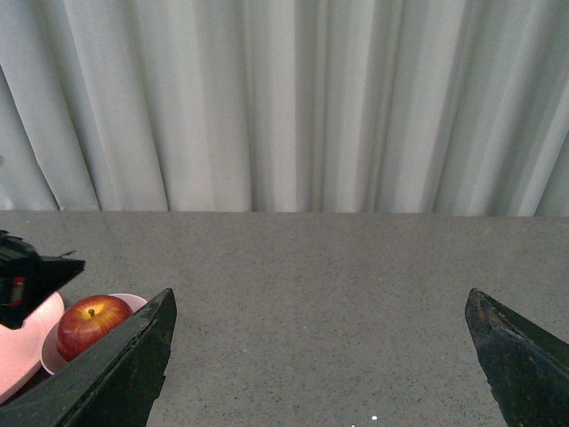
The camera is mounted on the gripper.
Could you estimate how far the pale curtain at <284, 106> is from the camera?
(A) 1.132 meters (B) 3.694 meters (C) 0.627 meters (D) 2.045 meters
(C) 0.627 meters
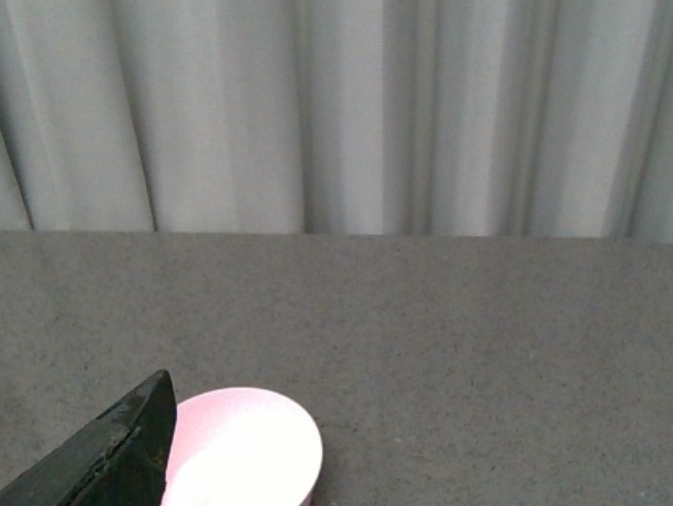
Could you estimate how far the bowl at <240, 473> is from the camera?
(A) 0.974 meters (B) 2.119 meters (C) 4.608 meters (D) 0.448 meters
(D) 0.448 meters
